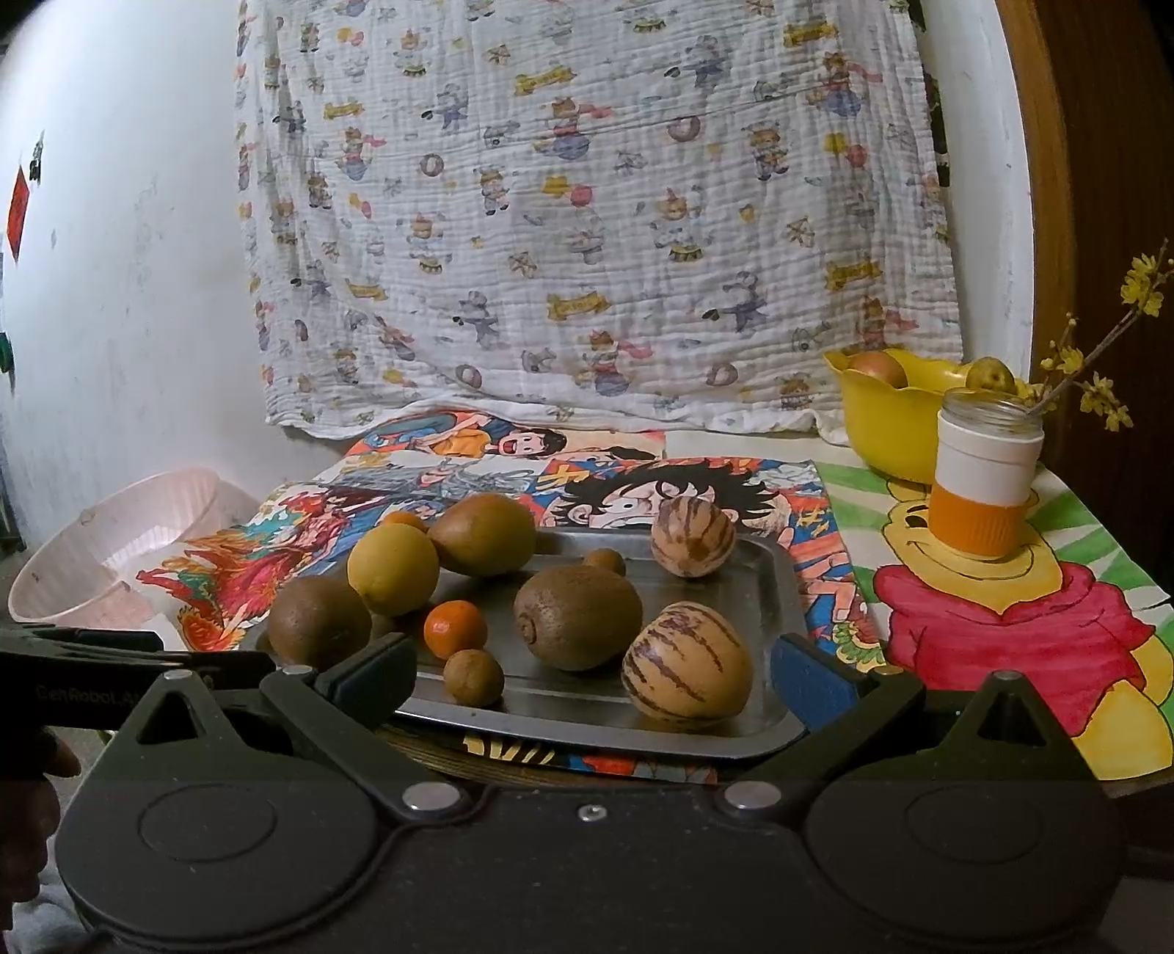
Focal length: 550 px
Prompt: To get the brown kiwi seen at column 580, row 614 onto the yellow bowl seen at column 890, row 425, is the required image direction down or up?
Response: Up.

Prompt: To get to the metal tray seen at column 556, row 707, which way along the depth axis does the yellow bowl seen at column 890, row 425 move, closer to the camera or farther from it?
Response: Closer.

Prompt: The striped round fruit seen at column 687, row 671 is the destination. Which way should the yellow bowl seen at column 890, row 425 be pushed: left or right?
Response: Left.

Prompt: For moving the yellow bowl seen at column 890, row 425 to the metal tray seen at column 556, row 707, state the direction in the image: up or down.
Response: Down.

Prompt: To bring the metal tray seen at column 556, row 707 to the yellow bowl seen at column 890, row 425, is the motion to the right or to the left in the image?
Response: Right.

